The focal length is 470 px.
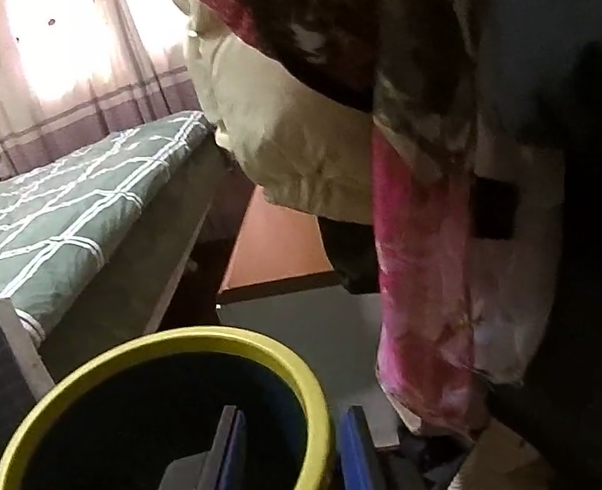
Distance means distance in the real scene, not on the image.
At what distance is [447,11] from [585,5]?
61 mm

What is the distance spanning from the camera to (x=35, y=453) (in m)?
0.278

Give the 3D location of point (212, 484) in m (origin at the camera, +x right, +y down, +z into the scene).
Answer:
(-0.017, 0.046, 0.080)

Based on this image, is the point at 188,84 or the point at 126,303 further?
the point at 188,84

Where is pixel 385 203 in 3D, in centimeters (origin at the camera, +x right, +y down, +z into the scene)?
(3.1, -1.6, 17.1)

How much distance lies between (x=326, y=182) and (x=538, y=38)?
0.181 meters

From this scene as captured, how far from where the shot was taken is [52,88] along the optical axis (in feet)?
9.341

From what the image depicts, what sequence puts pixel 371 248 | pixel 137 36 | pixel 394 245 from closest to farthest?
pixel 394 245, pixel 371 248, pixel 137 36

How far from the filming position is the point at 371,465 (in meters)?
0.087

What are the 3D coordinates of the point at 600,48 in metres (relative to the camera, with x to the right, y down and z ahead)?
(0.060, -0.042, 0.074)

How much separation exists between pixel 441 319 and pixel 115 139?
7.437ft

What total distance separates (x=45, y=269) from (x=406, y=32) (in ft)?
3.176

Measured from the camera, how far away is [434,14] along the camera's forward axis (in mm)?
129

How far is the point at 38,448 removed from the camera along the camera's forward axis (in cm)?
28.1

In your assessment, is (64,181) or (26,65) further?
(26,65)

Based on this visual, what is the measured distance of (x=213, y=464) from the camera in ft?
0.285

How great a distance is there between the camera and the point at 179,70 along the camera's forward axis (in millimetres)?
2808

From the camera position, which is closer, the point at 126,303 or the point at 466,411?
the point at 466,411

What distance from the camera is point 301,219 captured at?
79.5cm

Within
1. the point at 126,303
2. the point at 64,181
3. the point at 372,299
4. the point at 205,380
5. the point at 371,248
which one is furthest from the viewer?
the point at 64,181

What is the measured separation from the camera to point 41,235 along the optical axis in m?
1.123

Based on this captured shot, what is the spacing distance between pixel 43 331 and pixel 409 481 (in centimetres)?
86.3

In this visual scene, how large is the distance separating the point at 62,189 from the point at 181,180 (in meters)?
0.454
